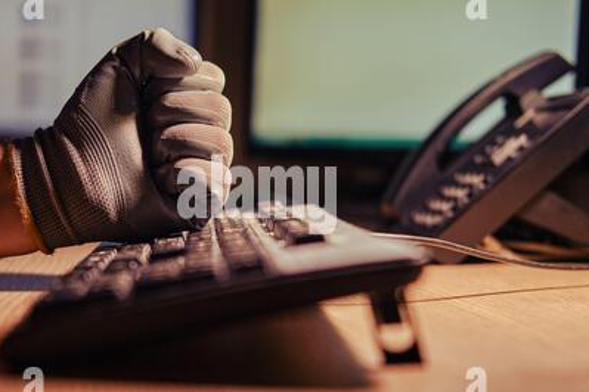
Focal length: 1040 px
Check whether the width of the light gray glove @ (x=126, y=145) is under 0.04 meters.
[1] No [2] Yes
[1]
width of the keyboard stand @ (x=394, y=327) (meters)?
0.016 meters
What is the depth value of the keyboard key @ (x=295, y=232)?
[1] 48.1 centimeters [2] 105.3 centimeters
[1]
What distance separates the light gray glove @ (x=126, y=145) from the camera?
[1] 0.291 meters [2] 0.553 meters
[2]
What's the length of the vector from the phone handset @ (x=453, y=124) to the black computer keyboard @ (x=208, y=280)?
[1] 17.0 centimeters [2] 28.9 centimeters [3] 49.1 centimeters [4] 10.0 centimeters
[3]
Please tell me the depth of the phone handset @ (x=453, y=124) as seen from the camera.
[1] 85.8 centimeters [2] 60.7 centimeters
[1]
